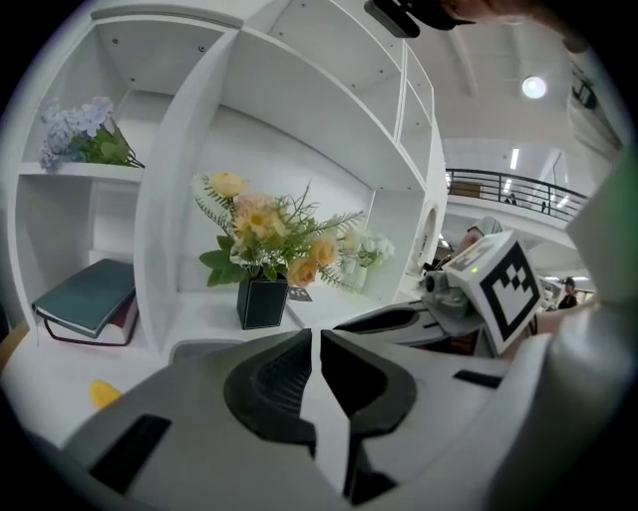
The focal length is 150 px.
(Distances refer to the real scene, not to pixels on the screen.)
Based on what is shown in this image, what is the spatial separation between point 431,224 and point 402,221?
1.232m

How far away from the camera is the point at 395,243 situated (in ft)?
1.917

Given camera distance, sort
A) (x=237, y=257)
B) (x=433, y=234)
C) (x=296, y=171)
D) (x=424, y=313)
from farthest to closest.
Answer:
(x=433, y=234) → (x=296, y=171) → (x=237, y=257) → (x=424, y=313)

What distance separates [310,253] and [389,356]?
125mm

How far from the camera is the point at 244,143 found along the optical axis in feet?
1.079

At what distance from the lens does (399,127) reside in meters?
0.307

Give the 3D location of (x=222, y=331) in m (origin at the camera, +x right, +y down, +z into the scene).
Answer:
(-0.191, 0.152, 0.252)

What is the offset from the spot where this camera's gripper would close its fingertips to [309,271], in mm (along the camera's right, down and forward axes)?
(-18, -35, 57)

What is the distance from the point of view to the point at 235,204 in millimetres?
167

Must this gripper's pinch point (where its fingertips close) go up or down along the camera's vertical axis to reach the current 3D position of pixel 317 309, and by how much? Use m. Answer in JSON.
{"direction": "down", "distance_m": 0.105}

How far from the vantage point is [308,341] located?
0.093 metres

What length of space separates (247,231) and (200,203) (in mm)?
73

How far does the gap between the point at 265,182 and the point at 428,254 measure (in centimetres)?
170.2

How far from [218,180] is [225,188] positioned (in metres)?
0.014

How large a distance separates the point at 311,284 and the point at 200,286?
0.383 metres

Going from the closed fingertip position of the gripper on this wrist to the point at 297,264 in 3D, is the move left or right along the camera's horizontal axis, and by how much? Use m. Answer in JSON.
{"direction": "left", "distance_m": 0.030}

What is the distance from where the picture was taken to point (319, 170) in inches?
19.11

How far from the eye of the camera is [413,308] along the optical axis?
0.459ft

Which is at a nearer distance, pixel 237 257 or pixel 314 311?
pixel 237 257

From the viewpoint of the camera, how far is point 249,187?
14.82 inches

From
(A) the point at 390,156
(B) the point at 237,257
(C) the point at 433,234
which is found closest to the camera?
(B) the point at 237,257

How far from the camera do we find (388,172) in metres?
0.460

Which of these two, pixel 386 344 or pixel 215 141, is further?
pixel 215 141

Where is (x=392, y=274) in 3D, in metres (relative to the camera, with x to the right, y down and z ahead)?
(0.306, 0.080, 0.585)

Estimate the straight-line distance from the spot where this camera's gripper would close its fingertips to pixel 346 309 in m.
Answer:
0.391

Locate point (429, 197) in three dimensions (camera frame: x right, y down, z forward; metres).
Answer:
(1.081, -0.572, 1.225)

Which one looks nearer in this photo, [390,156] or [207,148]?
[207,148]
